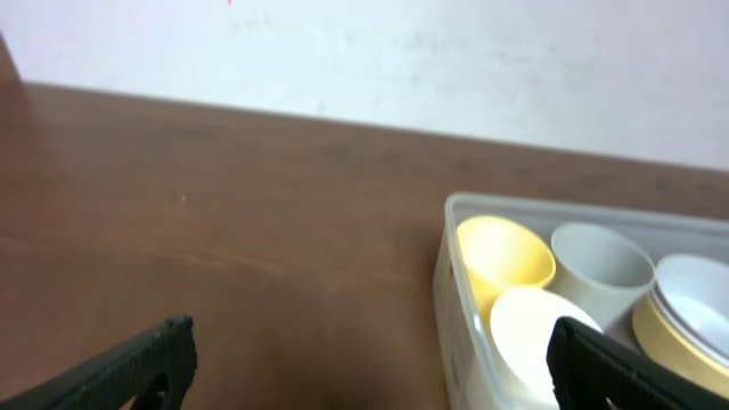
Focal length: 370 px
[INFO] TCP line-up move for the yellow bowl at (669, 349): 24 cm right, 16 cm down
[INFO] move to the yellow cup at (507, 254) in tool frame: 12 cm right, 10 cm down, 19 cm forward
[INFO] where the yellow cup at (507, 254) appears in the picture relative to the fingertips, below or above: above
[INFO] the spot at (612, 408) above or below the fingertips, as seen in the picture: below
